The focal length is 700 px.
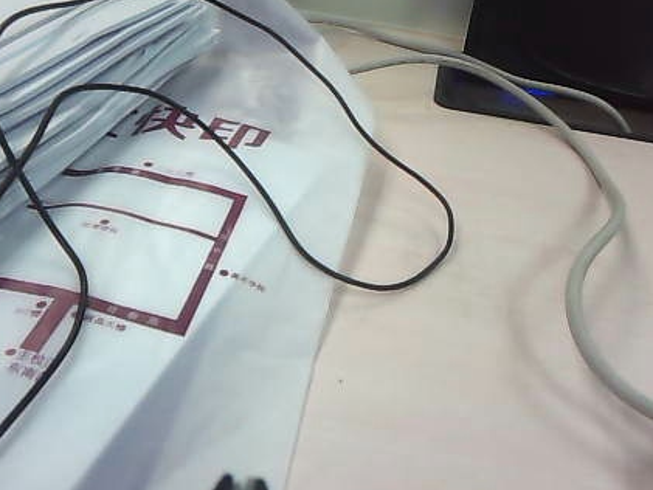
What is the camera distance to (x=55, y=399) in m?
0.238

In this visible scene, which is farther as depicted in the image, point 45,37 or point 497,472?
point 45,37

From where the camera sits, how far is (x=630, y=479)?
269mm

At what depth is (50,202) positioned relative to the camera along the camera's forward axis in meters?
0.316

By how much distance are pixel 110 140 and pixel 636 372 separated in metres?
0.277

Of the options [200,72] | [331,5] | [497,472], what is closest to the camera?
[497,472]

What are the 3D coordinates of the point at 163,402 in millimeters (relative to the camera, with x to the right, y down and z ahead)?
(-58, 56, 252)

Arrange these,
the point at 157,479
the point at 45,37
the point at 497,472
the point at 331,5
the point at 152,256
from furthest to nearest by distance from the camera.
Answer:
1. the point at 331,5
2. the point at 45,37
3. the point at 152,256
4. the point at 497,472
5. the point at 157,479

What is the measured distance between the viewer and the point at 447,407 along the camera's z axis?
11.29 inches

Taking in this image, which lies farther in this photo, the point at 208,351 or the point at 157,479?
the point at 208,351

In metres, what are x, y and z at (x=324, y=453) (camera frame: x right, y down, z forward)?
(-0.001, 0.076, 0.263)

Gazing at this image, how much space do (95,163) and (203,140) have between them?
58mm

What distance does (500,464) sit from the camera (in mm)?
268

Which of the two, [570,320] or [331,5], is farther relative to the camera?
[331,5]

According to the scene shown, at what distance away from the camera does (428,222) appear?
388mm

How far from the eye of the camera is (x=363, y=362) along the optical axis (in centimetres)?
30.1

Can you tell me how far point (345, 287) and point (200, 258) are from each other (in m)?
0.073

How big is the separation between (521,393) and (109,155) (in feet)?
0.738

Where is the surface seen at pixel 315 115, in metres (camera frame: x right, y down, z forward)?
(-0.006, -0.076, 0.406)

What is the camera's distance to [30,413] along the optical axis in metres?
0.233

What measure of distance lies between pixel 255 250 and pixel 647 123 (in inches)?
13.68

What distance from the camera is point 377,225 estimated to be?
382 mm
